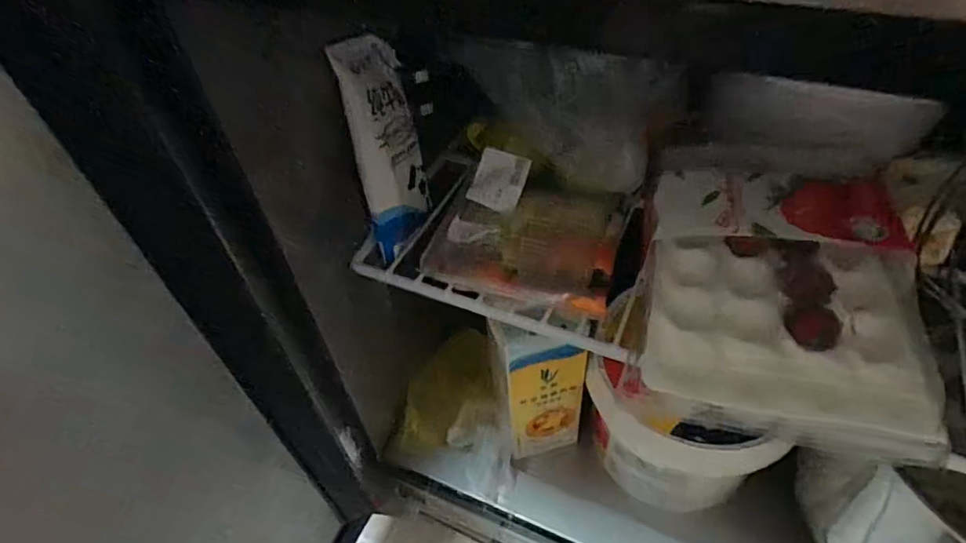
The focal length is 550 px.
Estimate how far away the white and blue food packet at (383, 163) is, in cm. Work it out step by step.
Opposite edges: (341, 40), (398, 255)
Real size ≈ 16.3 cm
Size in pixels = √((398 - 341)² + (255 - 40)²) = 222 px
Distance = focal length × real size / size in pixels = 550 × 16.3 / 222 = 40.4 cm
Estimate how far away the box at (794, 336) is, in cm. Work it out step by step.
Opposite edges: (638, 362), (937, 362)
Real size ≈ 17.7 cm
Size in pixels = 937 - 638 = 299 px
Distance = focal length × real size / size in pixels = 550 × 17.7 / 299 = 32.6 cm
